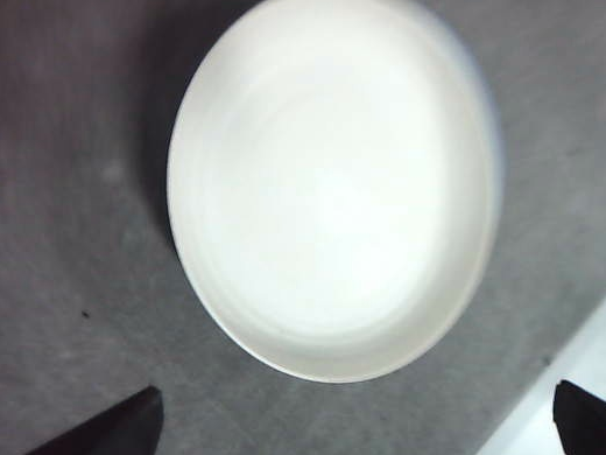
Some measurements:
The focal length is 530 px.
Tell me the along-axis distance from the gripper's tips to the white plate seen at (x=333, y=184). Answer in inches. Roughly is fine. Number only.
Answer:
8
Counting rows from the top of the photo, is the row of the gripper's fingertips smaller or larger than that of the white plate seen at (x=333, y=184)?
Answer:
larger
